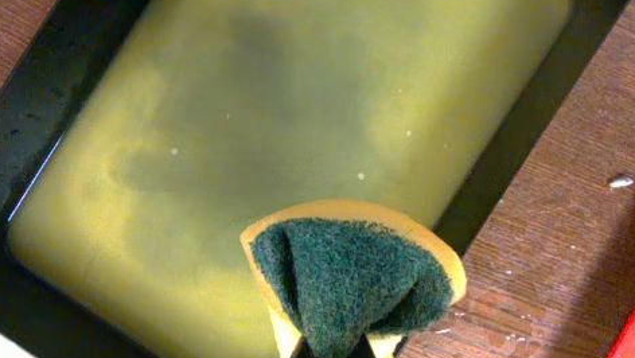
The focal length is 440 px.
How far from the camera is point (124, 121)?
0.702 feet

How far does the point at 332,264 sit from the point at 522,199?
0.152 metres

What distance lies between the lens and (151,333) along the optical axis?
0.207 meters

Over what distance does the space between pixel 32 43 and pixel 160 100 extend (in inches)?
2.12

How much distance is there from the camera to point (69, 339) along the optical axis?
0.187 metres

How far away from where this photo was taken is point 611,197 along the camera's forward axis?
20.1cm

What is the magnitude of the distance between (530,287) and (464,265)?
3.3 centimetres

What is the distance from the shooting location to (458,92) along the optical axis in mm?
205

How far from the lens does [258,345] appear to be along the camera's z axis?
20.4 cm

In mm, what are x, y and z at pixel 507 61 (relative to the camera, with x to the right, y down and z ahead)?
(90, -55, 204)

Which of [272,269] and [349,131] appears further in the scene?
[349,131]

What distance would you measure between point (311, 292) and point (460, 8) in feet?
0.573

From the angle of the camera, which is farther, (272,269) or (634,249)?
(634,249)

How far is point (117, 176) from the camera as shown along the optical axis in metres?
0.213

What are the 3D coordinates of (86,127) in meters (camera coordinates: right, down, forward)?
(-0.110, -0.025, 0.215)

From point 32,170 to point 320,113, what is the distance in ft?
0.452

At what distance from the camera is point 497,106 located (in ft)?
0.666

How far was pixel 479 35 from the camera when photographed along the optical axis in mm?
206

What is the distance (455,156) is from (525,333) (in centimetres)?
9.1

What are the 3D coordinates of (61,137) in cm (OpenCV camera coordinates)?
(-12.2, -1.9, 21.4)

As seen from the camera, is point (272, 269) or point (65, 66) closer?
point (272, 269)
